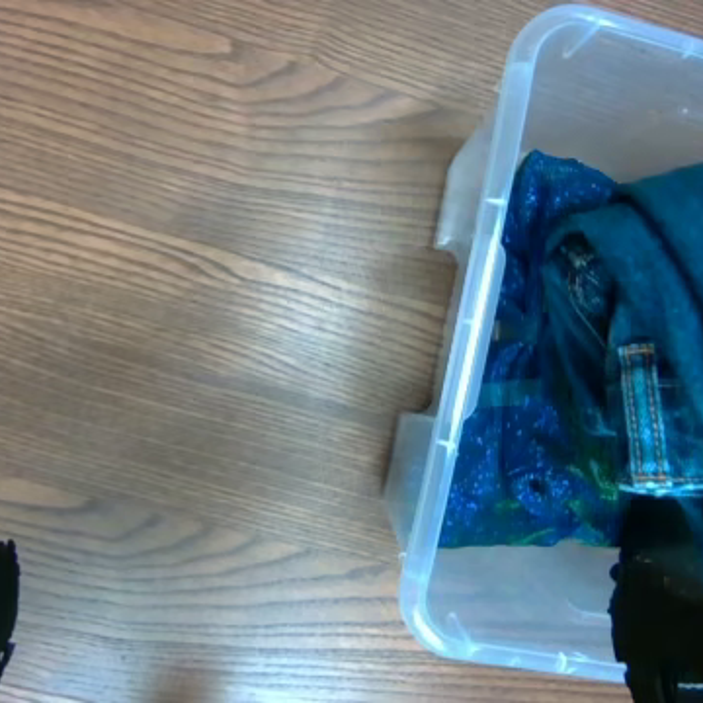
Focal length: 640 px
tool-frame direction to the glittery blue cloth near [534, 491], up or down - Down.
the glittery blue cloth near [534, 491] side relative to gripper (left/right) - Right.
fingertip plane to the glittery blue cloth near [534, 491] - 19.4 centimetres.
